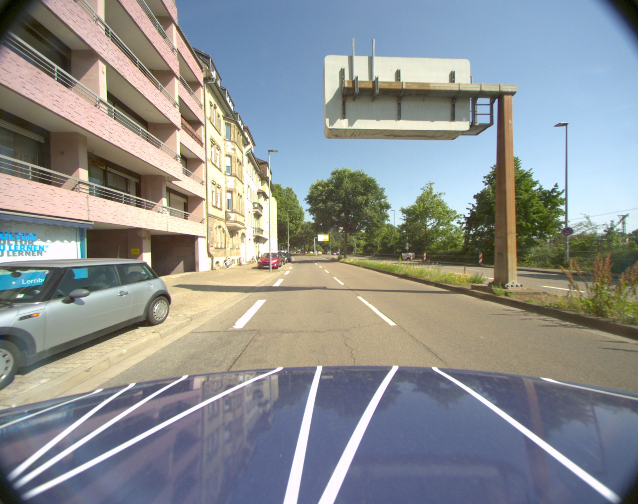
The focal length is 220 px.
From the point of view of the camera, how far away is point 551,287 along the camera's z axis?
29.9 ft

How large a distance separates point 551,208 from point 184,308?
30.7 metres

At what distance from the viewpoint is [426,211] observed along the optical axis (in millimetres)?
36016

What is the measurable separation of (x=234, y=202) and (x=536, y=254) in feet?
87.7

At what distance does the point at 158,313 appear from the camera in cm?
471

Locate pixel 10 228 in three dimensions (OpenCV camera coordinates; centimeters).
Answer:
(-840, -69, 607)

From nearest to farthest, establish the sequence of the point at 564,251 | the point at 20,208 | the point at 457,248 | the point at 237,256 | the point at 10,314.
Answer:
the point at 10,314 < the point at 20,208 < the point at 564,251 < the point at 237,256 < the point at 457,248

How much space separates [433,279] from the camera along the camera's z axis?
982 centimetres

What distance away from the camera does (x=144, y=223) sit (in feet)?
34.6

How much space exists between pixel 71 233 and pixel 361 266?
58.0ft

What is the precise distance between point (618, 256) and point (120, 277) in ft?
76.9

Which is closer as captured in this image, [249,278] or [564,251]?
[249,278]

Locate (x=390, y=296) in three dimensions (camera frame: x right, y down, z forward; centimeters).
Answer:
(241, 145, 774)

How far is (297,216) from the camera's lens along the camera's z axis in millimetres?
66056

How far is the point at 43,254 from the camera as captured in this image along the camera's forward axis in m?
6.75

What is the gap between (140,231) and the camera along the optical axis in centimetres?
1175

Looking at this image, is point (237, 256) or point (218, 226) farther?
point (237, 256)

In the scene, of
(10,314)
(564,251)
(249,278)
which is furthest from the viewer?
(564,251)

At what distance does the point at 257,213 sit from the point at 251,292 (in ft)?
86.0

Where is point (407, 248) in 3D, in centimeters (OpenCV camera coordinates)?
(1518, -108, 3901)

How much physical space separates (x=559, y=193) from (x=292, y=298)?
87.9 feet

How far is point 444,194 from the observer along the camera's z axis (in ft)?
124

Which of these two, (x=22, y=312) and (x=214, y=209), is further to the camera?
(x=214, y=209)
